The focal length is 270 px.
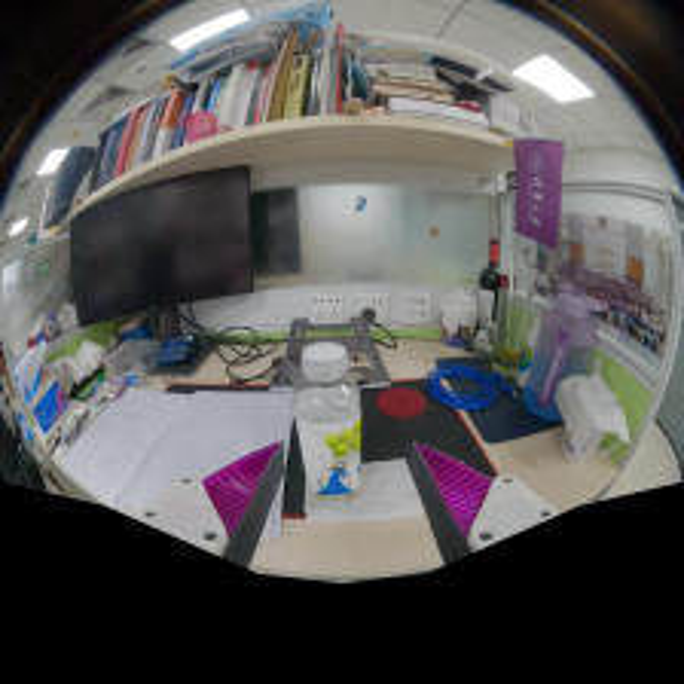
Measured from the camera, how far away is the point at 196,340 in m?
0.640

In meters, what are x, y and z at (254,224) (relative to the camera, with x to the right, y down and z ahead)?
(-0.229, -0.300, 0.617)

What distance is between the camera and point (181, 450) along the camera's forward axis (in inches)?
12.68

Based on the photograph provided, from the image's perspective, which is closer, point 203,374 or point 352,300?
point 203,374

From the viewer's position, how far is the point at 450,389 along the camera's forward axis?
474 mm

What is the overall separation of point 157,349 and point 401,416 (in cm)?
60.1

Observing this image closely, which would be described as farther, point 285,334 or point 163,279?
point 285,334

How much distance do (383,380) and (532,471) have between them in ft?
1.049

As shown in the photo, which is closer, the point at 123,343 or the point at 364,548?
the point at 364,548

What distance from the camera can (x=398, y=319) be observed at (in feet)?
2.251

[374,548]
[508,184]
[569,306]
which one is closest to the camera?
[374,548]

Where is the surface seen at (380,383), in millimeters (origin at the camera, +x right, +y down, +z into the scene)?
(68, 79, 490)

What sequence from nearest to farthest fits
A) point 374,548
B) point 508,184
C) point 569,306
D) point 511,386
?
point 374,548 → point 569,306 → point 511,386 → point 508,184

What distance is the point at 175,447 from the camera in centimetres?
32.5

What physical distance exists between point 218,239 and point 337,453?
544 millimetres

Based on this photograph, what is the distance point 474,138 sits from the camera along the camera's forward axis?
325 millimetres

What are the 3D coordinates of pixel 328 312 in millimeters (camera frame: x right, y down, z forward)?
(-39, -70, 675)

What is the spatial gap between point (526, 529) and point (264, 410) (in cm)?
42.7

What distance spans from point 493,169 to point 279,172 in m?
0.539

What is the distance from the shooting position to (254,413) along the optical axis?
419 millimetres

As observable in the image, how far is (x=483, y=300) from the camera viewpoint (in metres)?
0.611

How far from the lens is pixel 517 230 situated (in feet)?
1.303

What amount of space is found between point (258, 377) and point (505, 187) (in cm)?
78.9
